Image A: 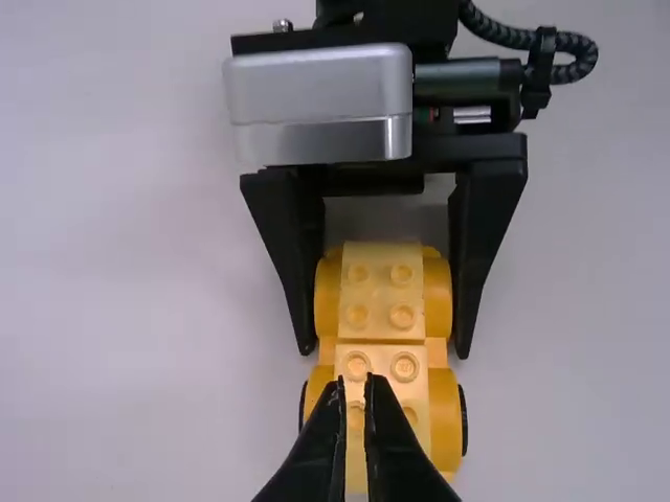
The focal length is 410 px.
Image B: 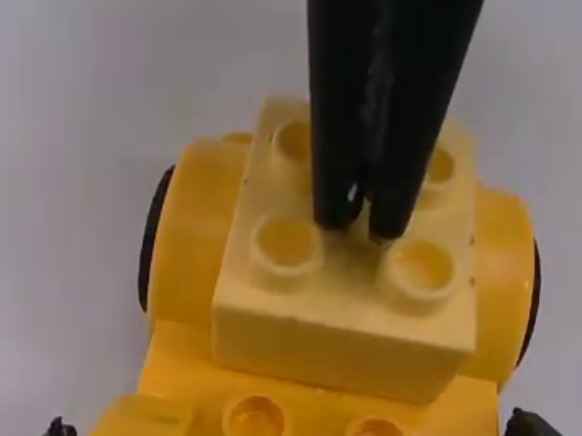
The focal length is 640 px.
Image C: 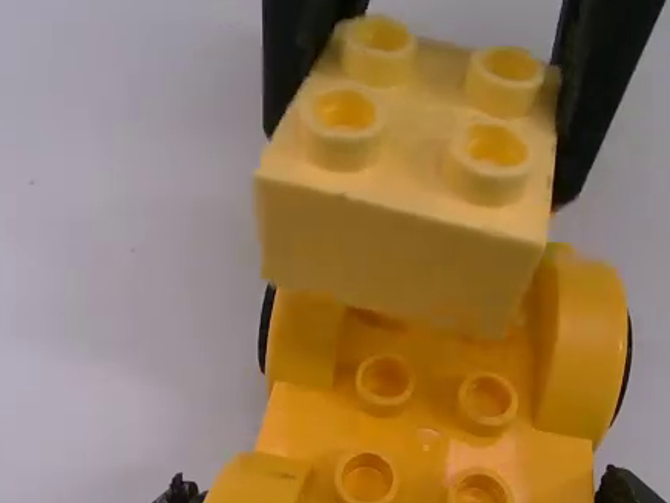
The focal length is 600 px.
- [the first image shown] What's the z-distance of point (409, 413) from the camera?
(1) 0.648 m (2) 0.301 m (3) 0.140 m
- (3)
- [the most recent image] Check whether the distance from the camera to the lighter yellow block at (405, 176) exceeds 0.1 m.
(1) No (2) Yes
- (1)
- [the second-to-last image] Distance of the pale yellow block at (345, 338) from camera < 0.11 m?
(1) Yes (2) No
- (1)
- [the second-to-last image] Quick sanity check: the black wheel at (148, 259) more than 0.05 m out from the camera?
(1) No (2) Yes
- (2)
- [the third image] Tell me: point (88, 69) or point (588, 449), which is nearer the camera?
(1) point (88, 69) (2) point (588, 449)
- (2)
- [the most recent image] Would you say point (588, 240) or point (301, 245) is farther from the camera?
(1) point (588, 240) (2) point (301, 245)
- (1)
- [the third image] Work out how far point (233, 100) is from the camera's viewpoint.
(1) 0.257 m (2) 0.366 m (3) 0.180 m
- (3)
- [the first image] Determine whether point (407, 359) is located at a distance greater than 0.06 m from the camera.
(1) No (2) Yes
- (2)
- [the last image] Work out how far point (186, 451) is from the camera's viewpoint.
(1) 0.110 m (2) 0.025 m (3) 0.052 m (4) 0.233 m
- (1)
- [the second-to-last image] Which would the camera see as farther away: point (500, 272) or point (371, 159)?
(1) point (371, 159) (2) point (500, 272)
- (2)
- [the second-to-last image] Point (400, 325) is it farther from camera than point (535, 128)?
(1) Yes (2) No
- (2)
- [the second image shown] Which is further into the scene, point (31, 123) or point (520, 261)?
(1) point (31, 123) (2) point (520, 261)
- (1)
